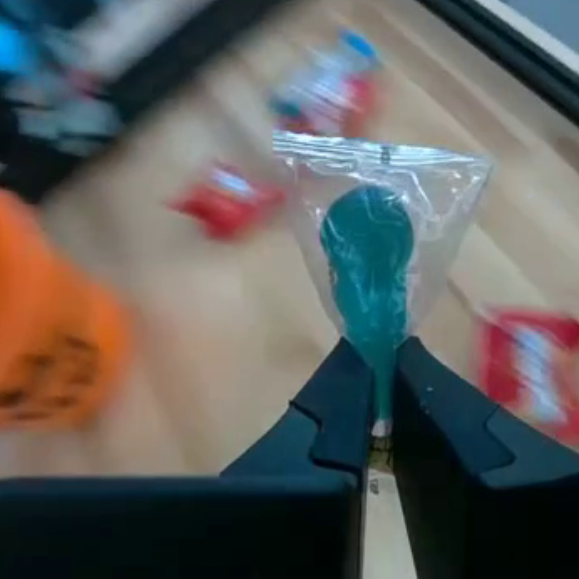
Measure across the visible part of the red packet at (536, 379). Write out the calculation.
True span ≈ 5.2 cm
Opposite edges: (481, 379), (576, 379)
Span in the image = 576 - 481 = 95 px
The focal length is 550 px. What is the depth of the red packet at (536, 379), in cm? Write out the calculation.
Depth = focal length × true span / span in the image = 550 × 5.2 / 95 = 30.1 cm
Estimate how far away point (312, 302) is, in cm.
38.9
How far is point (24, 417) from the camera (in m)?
0.347
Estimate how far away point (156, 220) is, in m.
0.472
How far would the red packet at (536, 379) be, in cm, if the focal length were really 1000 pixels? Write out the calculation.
Depth = focal length × true span / span in the image = 1000 × 5.2 / 95 = 54.7 cm
